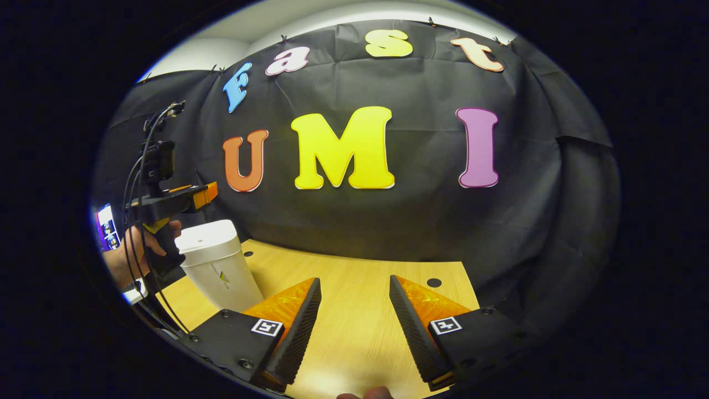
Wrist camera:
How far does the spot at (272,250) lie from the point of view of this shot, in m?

0.763 m

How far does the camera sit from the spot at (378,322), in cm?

38.2 cm

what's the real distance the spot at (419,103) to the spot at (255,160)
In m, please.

0.662 m

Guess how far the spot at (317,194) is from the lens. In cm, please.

62.1 cm

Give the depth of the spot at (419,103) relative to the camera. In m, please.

0.442 m

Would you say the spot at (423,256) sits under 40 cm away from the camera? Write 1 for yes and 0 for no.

0

